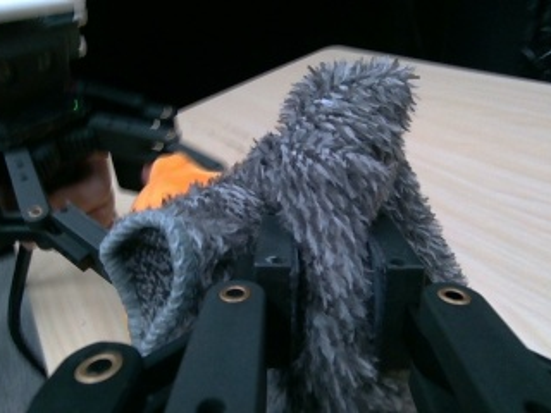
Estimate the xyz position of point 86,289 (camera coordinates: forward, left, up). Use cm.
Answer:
(32.4, 16.1, -7.2)

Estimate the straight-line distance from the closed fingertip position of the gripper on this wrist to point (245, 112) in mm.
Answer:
473

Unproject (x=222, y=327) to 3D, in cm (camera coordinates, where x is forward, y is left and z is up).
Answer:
(6.0, 0.8, -2.0)

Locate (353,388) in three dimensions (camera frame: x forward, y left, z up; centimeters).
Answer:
(7.3, -1.5, -3.6)

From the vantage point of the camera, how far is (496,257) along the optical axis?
0.883 feet

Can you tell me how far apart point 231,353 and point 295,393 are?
0.030m

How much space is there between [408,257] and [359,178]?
0.021 meters

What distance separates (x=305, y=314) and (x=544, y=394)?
43 millimetres

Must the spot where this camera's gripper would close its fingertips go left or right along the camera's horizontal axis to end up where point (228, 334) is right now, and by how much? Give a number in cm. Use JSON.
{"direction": "left", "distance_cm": 1.9}

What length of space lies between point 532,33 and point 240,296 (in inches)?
75.59

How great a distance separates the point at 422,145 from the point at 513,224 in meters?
0.141

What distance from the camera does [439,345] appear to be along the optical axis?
0.059 m

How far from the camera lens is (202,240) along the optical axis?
8.7cm

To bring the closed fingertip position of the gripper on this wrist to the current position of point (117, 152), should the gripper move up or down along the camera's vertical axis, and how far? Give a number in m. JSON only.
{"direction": "up", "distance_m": 0.036}

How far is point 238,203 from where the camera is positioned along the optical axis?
92mm

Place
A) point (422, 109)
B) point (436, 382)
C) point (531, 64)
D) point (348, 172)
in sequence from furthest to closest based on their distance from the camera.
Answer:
point (531, 64), point (422, 109), point (348, 172), point (436, 382)

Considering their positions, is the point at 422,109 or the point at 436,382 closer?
the point at 436,382

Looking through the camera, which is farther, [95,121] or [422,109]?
[422,109]

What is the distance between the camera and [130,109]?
21.2 centimetres

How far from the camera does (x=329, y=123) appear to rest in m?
0.088

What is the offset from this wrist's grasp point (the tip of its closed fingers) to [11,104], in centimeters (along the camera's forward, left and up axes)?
(7.4, 14.2, 5.7)

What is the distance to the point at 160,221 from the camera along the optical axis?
9.1 centimetres

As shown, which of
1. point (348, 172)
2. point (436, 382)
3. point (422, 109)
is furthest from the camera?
point (422, 109)

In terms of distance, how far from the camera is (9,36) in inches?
6.74

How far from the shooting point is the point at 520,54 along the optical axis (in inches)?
60.09

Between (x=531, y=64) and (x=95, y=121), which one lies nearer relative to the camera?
(x=95, y=121)

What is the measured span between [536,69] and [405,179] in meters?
1.956
